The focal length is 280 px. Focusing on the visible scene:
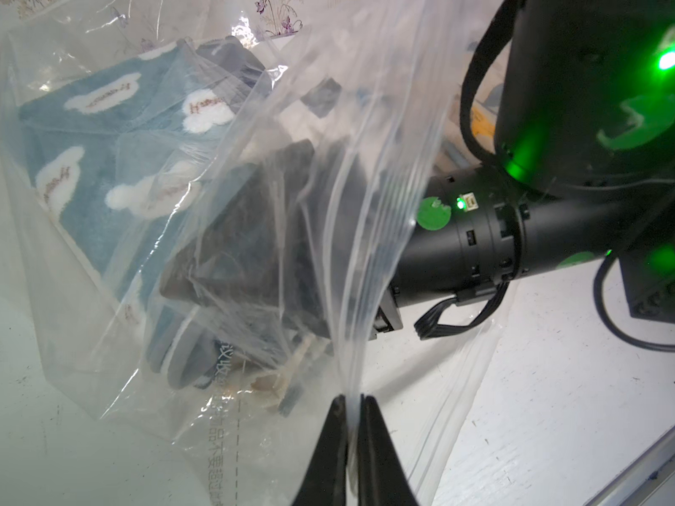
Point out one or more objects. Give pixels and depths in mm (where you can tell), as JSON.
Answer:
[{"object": "bag", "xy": [65, 328]}, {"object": "blanket", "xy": [100, 144], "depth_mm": 232}]

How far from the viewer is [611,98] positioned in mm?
74

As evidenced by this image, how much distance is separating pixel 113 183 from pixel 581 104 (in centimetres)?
28.5

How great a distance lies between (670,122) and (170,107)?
29.8 cm

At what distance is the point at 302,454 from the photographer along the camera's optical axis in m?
0.24

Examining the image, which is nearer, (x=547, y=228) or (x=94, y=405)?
(x=547, y=228)

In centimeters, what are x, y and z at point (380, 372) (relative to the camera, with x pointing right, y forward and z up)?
(4.3, 27.3, -10.8)

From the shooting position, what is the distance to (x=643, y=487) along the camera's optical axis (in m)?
0.23

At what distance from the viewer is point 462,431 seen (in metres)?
0.25

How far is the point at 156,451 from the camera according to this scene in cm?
24.6

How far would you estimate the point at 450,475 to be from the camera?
0.780 feet

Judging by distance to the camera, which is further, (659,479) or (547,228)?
(659,479)

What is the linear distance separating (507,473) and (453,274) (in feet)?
0.74

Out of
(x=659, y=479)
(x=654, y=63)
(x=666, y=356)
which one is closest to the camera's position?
(x=654, y=63)

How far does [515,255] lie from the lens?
120 mm

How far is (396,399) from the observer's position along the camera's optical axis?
0.26 metres

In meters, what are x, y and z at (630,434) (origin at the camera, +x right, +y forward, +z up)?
(0.277, 0.249, -0.161)

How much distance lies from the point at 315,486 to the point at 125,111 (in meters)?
0.29
